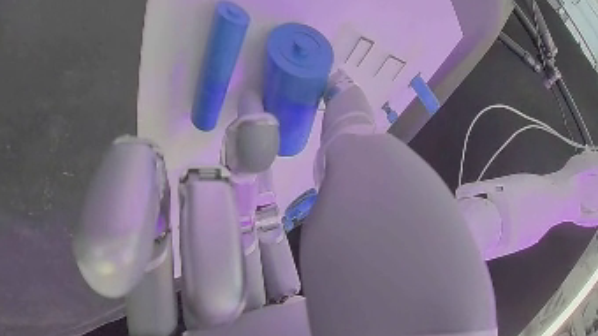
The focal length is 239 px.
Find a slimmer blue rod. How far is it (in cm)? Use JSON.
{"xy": [219, 60], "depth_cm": 8.8}
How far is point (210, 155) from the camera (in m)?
0.151
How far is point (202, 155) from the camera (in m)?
0.148
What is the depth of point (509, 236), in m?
0.285
